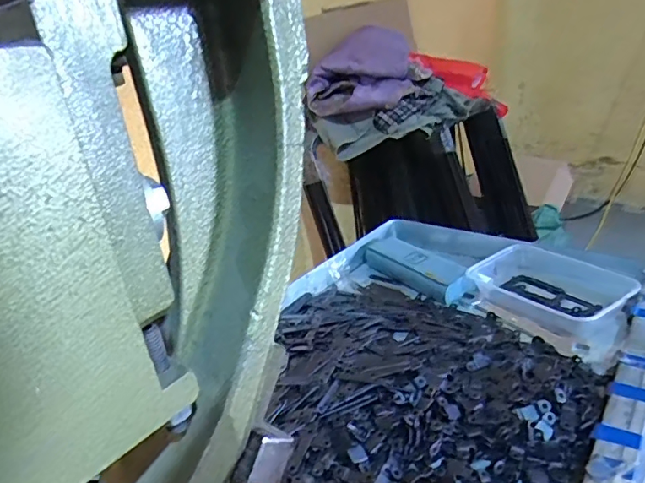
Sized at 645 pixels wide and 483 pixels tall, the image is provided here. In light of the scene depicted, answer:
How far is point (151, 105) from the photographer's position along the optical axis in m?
0.182

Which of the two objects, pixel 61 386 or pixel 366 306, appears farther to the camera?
pixel 366 306

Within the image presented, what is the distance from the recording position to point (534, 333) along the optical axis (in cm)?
55.2

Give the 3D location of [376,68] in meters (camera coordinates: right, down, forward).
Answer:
(0.152, -0.488, 1.456)

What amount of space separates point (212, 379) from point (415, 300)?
476 mm

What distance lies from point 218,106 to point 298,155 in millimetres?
37

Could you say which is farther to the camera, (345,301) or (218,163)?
(345,301)

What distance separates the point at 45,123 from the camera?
5.05 inches

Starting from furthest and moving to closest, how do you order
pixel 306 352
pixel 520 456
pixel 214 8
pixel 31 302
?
pixel 306 352 → pixel 520 456 → pixel 214 8 → pixel 31 302

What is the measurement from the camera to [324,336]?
1.845 feet

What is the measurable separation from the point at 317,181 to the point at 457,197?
0.473 m

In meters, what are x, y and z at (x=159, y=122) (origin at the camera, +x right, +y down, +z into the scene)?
(-0.058, -0.043, 0.185)

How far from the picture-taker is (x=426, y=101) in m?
1.470

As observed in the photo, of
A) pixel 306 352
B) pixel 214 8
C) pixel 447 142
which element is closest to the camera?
pixel 214 8

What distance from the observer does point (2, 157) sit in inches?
4.83

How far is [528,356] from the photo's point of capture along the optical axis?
51.5cm

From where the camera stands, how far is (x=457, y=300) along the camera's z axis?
0.639 m

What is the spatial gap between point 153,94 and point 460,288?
52.9 cm

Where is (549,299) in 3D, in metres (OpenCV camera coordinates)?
(0.273, 0.070, 0.621)

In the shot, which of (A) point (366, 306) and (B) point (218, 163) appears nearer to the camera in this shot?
(B) point (218, 163)

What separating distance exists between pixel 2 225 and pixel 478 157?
5.882 feet

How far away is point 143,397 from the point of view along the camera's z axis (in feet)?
0.543

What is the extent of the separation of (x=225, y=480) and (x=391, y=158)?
5.021ft
